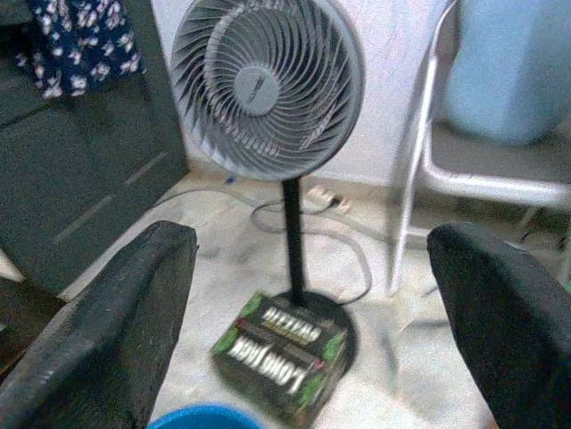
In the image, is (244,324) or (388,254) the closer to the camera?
(244,324)

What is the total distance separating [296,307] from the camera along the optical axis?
0.82m

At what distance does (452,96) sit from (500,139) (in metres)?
0.16

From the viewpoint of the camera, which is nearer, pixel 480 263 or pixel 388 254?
pixel 480 263

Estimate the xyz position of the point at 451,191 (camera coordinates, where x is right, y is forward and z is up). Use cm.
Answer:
(36.2, 79.2, 4.4)

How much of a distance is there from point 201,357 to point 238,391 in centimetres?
14.8

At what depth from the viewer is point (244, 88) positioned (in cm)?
45.1

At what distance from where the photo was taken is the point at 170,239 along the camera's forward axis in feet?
0.28

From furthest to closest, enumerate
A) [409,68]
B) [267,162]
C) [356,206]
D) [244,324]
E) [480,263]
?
[356,206] → [409,68] → [244,324] → [267,162] → [480,263]

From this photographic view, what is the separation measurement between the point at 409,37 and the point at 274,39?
0.75 meters

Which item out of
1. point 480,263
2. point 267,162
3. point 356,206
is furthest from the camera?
point 356,206

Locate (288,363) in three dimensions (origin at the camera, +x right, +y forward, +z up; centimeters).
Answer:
(0.5, 70.6, -29.5)

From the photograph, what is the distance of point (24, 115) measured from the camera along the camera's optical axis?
2.869 feet

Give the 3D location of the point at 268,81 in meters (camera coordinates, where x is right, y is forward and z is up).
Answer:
(-0.021, 0.440, 0.158)

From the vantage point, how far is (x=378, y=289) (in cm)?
99.9

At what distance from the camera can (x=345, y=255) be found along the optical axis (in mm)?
1107

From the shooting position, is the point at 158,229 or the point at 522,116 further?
the point at 522,116

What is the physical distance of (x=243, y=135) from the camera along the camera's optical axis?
1.609ft

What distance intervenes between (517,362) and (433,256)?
0.129ft

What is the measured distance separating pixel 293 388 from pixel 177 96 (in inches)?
21.32

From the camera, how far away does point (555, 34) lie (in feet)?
2.58

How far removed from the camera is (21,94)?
0.86 meters

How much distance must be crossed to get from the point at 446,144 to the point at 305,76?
0.58 meters
